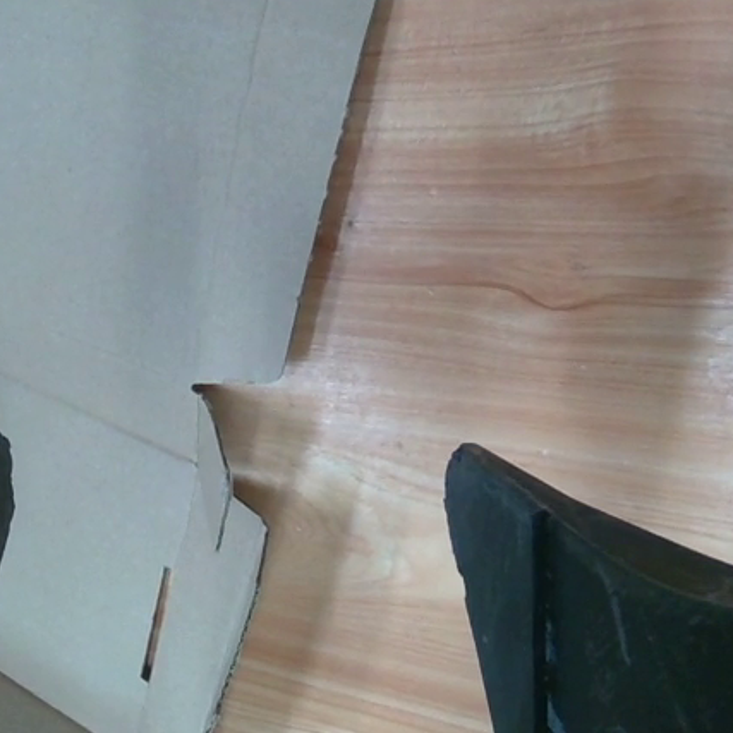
What's the distance to the thin cardboard at (35,126) from the camera position (centimeters)?
The camera is separated from the thin cardboard at (35,126) by 22.9cm.

The thin cardboard at (35,126) is on the left or the right of the end effector?
From the hand's current position, the thin cardboard at (35,126) is to the left.

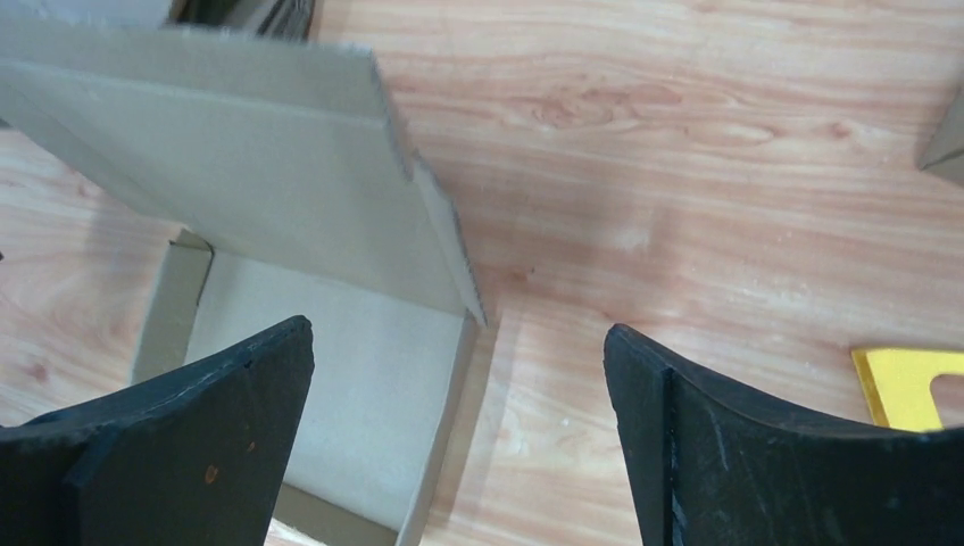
What's the distance to the box at (232,130) from the camera position (centimeters)?
The camera is separated from the box at (232,130) by 17.0cm.

The yellow triangle is on the left or the right of the end effector?
From the hand's current position, the yellow triangle is to the right.

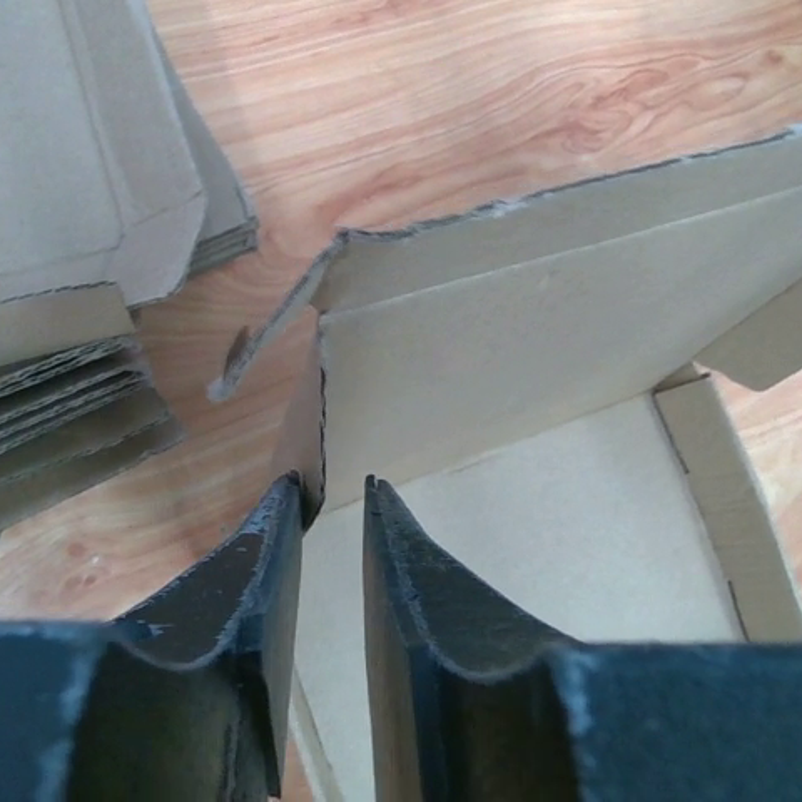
What's the distance to the box at (722,241) from the camera position (centimeters)?
The camera is separated from the box at (722,241) by 16.7cm.

The box at (722,241) is on the left or the right of the end effector?
From the hand's current position, the box at (722,241) is to the right.

